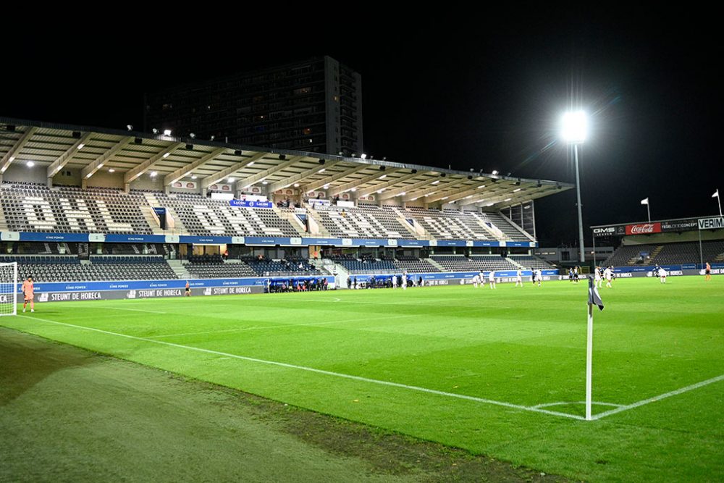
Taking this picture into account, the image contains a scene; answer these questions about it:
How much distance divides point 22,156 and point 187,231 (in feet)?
49.2

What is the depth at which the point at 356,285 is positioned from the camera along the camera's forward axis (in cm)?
5691

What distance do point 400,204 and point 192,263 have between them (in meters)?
33.9

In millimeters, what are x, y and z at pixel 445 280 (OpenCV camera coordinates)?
(10077, 4711, 64312)

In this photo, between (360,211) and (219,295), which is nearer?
(219,295)

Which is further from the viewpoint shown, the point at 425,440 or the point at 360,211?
the point at 360,211

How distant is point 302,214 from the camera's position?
62.7 meters

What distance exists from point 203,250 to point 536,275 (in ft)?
115

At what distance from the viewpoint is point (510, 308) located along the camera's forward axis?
22703mm

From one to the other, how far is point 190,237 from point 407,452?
48769 millimetres

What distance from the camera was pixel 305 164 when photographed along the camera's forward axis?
56219 millimetres

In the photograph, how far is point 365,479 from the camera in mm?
4500

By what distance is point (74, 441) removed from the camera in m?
5.65

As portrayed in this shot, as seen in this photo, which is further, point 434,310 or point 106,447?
point 434,310

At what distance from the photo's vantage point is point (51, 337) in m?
15.8

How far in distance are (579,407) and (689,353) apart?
5.23 meters

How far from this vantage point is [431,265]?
2709 inches

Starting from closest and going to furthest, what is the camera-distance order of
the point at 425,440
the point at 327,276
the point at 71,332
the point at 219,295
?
the point at 425,440 < the point at 71,332 < the point at 219,295 < the point at 327,276

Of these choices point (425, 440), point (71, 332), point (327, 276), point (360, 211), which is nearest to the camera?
point (425, 440)

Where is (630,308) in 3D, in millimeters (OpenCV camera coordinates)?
(10796, 2674, 21422)

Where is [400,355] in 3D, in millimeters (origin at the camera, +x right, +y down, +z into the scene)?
(773, 2326, 10852)

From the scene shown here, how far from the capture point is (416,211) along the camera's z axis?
76.2 m

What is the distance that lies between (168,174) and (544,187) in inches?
1975
